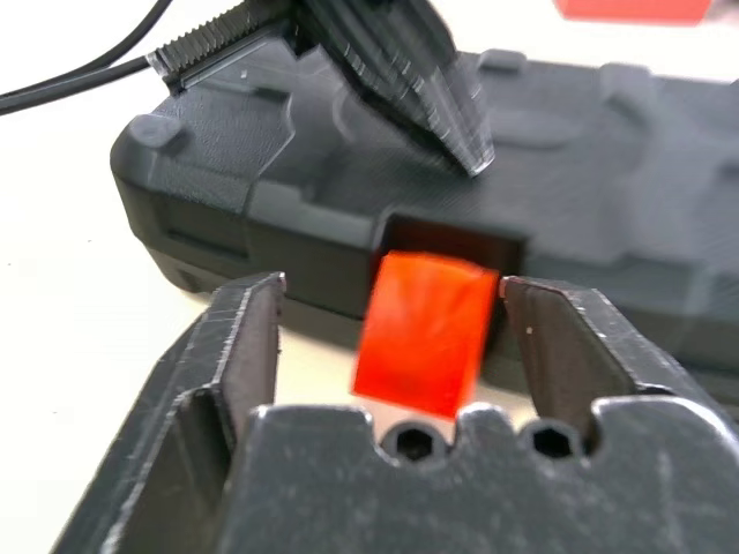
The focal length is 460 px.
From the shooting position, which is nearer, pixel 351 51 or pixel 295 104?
pixel 351 51

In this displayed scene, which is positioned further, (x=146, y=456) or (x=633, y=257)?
(x=633, y=257)

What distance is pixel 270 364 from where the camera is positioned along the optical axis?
0.327 ft

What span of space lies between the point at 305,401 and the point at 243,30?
120 mm

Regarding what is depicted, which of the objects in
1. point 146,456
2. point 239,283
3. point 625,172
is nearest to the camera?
point 146,456

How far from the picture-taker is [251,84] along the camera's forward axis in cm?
17.3

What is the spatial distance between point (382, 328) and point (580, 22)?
0.41 meters

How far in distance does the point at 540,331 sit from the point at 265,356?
54 millimetres

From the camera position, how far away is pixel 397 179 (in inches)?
5.40

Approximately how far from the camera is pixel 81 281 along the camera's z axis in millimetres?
189

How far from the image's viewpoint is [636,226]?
12.3cm

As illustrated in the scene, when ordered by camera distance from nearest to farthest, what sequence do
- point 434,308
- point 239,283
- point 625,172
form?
point 239,283 < point 434,308 < point 625,172

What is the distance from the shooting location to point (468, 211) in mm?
127

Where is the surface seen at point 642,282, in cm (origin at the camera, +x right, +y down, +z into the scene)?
(6.7, 0.2, 11.3)

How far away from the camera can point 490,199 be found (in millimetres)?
131

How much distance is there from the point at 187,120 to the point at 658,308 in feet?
0.50

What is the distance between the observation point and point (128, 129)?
15.0cm

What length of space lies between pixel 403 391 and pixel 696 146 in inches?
5.00

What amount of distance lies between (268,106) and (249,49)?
0.066ft

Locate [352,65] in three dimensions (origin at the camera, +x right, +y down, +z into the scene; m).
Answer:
(-0.005, -0.062, 0.136)

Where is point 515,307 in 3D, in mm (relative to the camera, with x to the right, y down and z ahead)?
(33, 8, 105)

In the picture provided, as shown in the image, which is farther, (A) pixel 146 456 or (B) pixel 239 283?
(B) pixel 239 283

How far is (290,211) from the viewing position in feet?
0.43
